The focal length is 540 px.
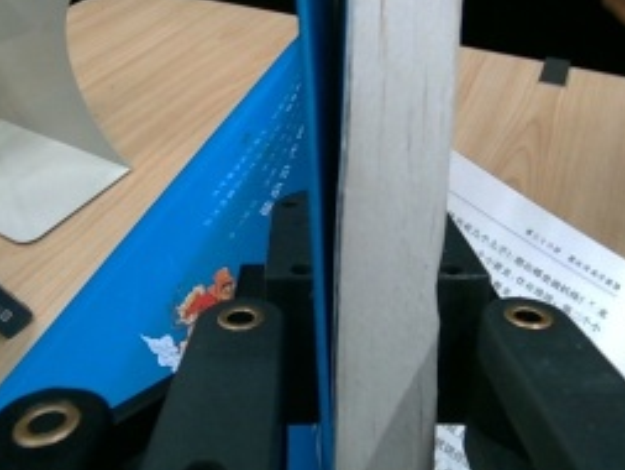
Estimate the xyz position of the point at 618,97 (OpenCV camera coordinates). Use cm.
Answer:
(24.5, -11.0, 42.7)

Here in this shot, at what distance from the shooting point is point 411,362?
0.246ft

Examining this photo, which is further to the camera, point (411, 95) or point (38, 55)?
point (38, 55)

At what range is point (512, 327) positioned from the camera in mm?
73

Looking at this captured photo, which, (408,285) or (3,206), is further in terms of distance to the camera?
(3,206)

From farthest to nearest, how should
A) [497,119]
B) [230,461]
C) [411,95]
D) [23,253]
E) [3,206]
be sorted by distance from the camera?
1. [497,119]
2. [3,206]
3. [23,253]
4. [411,95]
5. [230,461]

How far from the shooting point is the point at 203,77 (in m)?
0.450

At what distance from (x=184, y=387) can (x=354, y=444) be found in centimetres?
2.7

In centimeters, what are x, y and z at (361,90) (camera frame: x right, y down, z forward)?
(0.6, -1.8, 6.8)

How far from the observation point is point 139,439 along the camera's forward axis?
6.8 centimetres

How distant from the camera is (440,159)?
2.89 inches

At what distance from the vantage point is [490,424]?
0.252 ft

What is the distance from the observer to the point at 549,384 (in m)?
0.061

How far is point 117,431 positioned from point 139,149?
13.14 inches

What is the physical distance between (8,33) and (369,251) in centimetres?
34.4

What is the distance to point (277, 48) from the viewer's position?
0.493m

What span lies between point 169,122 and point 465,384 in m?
0.359

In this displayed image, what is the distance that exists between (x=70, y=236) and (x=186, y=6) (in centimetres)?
35.6

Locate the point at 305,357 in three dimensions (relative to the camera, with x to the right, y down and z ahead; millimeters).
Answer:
(-1, 19, 83)

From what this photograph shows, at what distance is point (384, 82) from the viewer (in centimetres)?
6.9

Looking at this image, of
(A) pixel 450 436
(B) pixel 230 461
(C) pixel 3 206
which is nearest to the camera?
(B) pixel 230 461

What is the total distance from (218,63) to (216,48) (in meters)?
0.031

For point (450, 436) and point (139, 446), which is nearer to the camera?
point (139, 446)
